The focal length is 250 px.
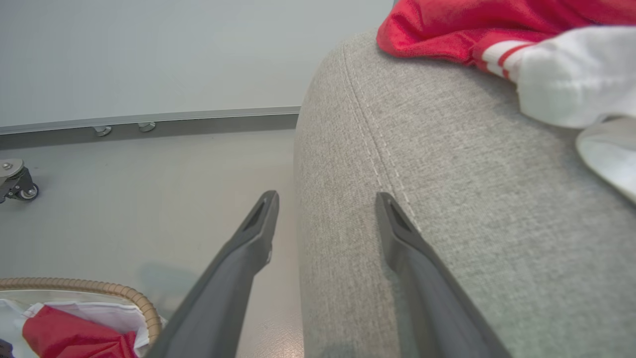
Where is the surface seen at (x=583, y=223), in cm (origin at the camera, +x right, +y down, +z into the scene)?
(8.2, 1.4, 7.1)

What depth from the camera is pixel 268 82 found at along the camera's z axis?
0.509 m

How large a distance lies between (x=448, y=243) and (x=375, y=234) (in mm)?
28

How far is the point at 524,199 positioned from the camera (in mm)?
81

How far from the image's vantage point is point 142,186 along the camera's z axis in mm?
498

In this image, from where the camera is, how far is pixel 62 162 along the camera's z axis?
0.534m

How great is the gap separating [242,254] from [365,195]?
60 millimetres

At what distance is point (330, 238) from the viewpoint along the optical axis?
4.87 inches

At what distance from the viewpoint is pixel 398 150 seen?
4.41 inches

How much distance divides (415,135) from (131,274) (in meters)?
0.479

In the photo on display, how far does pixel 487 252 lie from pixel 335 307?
0.065m

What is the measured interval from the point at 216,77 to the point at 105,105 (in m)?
0.247

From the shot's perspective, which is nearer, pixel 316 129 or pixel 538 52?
pixel 538 52

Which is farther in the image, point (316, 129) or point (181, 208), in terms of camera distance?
point (181, 208)

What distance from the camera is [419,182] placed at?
0.099m

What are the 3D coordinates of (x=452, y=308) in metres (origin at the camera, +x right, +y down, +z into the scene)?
(0.033, 0.032, 0.059)

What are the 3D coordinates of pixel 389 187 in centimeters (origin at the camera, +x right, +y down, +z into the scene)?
(3.1, 0.4, 10.5)

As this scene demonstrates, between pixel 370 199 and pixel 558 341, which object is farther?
pixel 370 199

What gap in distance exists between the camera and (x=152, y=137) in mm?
588

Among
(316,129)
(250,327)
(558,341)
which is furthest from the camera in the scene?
(250,327)

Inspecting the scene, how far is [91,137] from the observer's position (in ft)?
1.914

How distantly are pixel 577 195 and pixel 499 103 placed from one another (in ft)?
0.165

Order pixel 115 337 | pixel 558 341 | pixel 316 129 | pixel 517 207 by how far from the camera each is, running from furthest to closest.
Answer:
pixel 115 337, pixel 316 129, pixel 517 207, pixel 558 341
